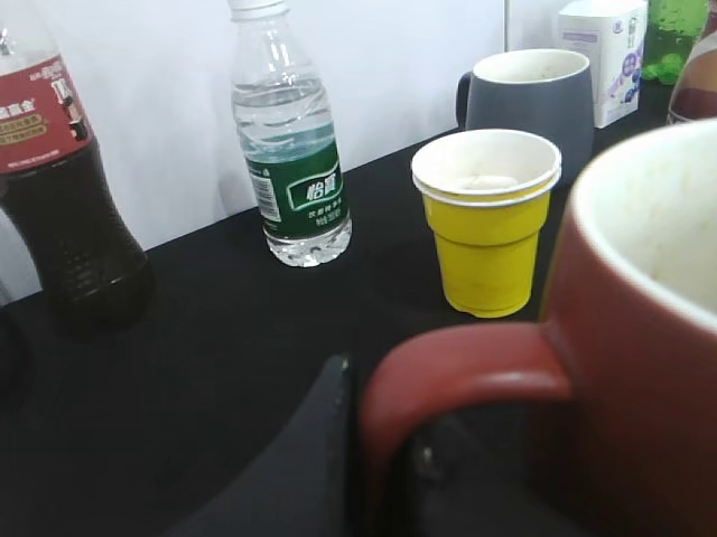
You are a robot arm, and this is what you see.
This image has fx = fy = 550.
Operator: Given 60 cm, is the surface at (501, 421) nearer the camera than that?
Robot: Yep
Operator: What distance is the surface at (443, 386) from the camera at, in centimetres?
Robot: 7.8 cm.
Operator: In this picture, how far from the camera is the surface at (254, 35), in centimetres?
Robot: It's roughly 30.9 cm from the lens.
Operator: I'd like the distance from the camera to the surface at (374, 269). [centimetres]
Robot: Estimated at 35.6 cm.
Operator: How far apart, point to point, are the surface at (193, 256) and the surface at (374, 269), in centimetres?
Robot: I get 13.9 cm.
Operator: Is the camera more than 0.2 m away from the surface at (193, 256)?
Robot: Yep
